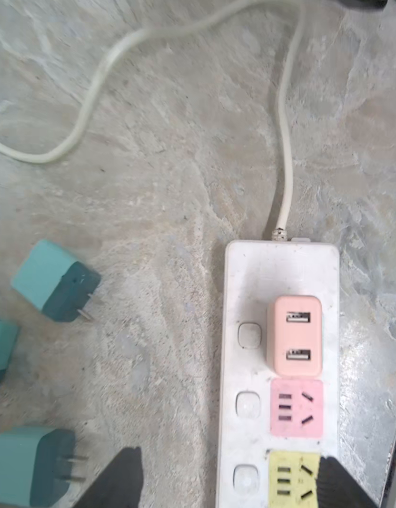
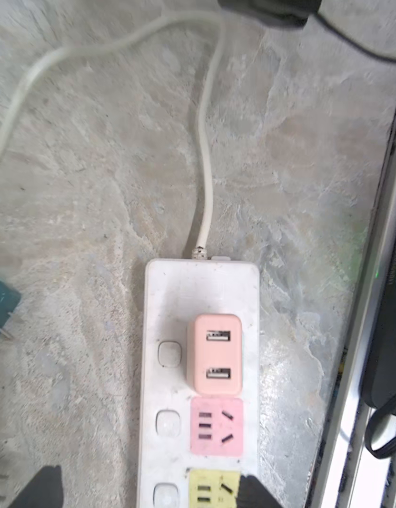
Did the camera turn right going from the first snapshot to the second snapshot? yes
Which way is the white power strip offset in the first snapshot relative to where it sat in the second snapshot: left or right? right
